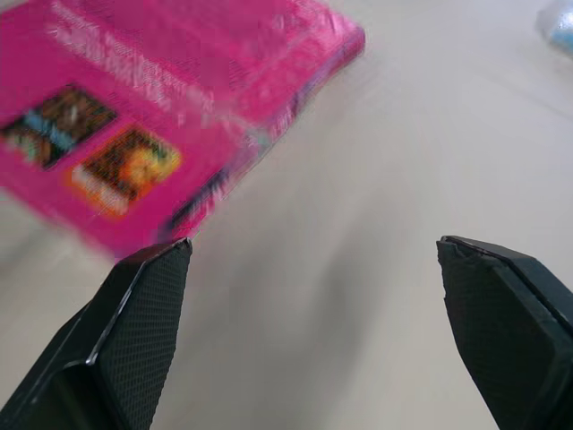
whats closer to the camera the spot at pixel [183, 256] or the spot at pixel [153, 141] the spot at pixel [183, 256]
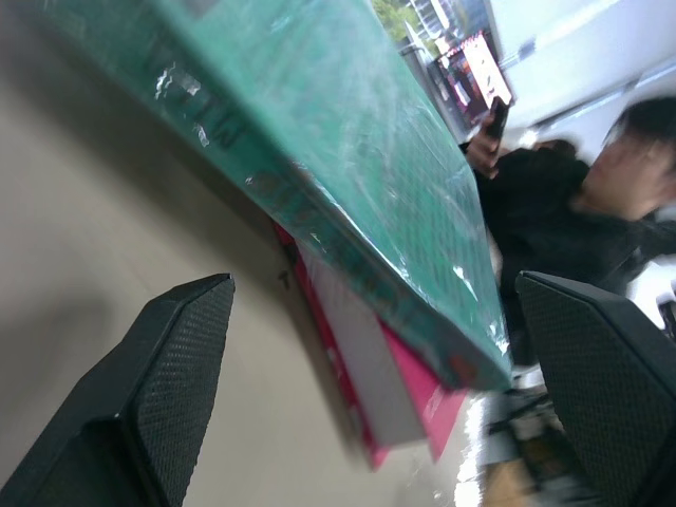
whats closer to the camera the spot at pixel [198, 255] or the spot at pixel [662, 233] the spot at pixel [198, 255]
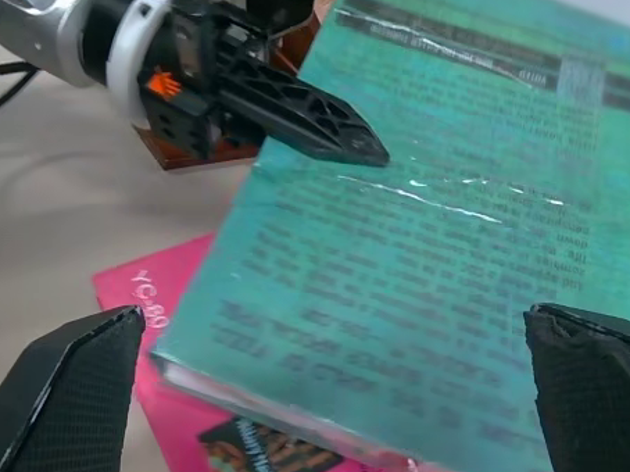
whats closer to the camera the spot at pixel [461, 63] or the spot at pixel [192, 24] the spot at pixel [192, 24]
